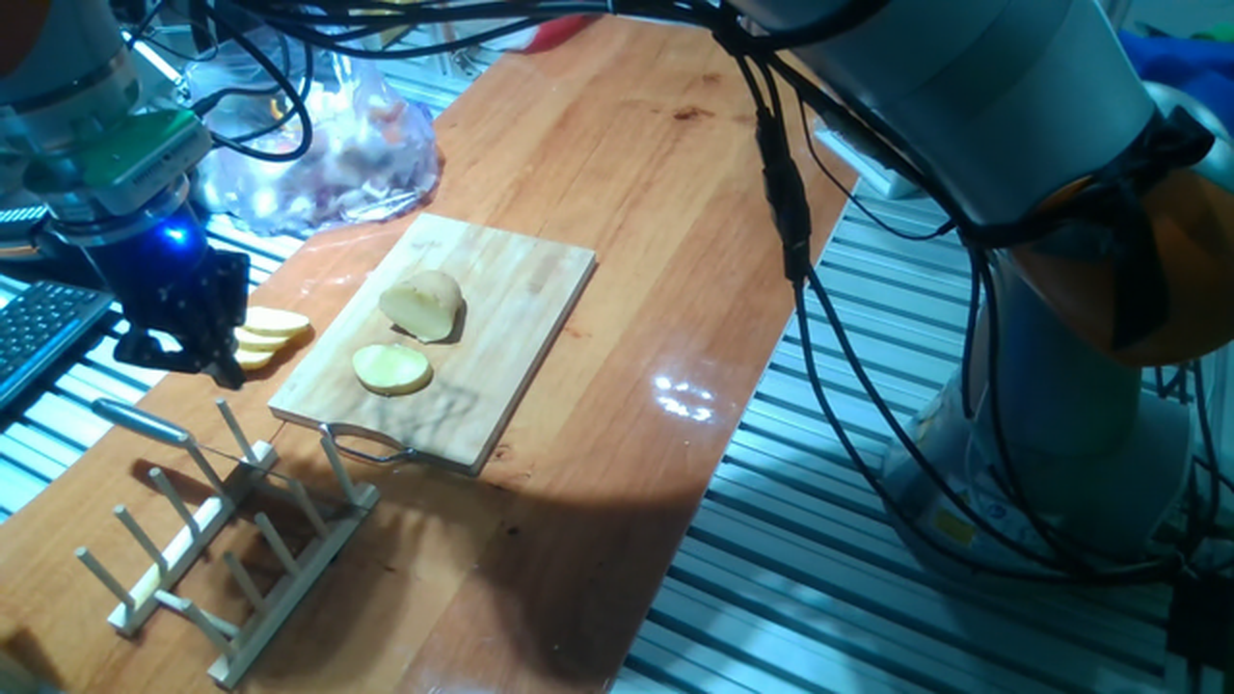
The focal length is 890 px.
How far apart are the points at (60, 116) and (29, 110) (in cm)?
1.5
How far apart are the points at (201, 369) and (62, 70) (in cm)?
26.4
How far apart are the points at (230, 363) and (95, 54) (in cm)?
27.1
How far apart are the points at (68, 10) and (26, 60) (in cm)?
3.6
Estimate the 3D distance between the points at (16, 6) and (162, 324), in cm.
23.9
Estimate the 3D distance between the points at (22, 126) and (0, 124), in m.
0.011
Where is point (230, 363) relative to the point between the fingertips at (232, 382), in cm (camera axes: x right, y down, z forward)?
0.5, -1.6, -1.5
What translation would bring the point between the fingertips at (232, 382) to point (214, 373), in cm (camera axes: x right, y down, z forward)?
-0.2, -0.9, -2.8
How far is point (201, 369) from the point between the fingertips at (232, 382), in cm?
3.4
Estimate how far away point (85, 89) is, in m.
0.514
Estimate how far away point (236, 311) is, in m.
0.701
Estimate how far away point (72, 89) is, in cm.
50.8
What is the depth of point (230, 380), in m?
0.710
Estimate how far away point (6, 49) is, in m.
0.477
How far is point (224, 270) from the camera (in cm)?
69.1
